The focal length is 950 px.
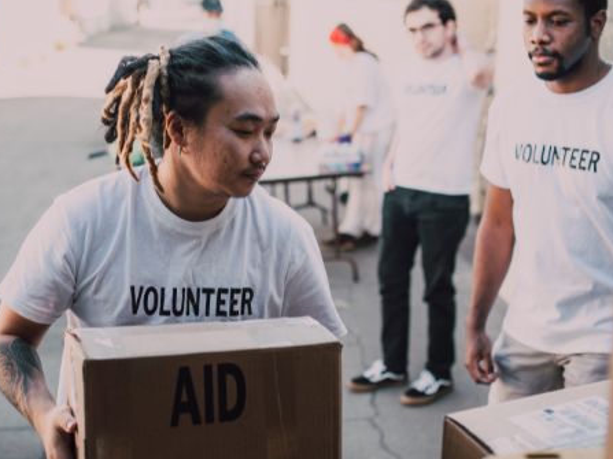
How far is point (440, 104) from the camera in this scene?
501cm

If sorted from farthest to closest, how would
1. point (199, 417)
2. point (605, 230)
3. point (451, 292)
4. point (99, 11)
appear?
1. point (99, 11)
2. point (451, 292)
3. point (605, 230)
4. point (199, 417)

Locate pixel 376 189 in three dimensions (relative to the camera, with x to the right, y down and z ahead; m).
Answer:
(0.59, -0.33, 7.97)

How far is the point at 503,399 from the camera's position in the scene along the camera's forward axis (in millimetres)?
2956

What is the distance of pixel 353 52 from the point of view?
735 cm

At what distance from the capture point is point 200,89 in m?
2.12

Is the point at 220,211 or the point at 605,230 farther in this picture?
the point at 605,230

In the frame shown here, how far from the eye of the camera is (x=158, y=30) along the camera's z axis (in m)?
40.2

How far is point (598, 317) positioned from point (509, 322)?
0.31m

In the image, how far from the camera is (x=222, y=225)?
2165 millimetres

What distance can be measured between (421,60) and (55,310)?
3391 mm

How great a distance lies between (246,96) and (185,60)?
0.18 meters

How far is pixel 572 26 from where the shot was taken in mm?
2697

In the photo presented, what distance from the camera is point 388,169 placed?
514 cm

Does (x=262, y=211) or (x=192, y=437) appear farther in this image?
(x=262, y=211)

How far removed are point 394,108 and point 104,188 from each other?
5.50 metres

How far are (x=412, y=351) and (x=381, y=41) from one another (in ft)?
19.5

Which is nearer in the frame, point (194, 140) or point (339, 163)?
point (194, 140)

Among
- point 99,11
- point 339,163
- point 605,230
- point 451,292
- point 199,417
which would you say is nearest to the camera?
point 199,417

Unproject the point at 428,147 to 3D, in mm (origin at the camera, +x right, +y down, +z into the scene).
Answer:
(641, -432, 4975)

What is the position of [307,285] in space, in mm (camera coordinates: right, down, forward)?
(3, 134, 2250)

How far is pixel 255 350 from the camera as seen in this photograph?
165cm

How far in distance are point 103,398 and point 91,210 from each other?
0.63 metres
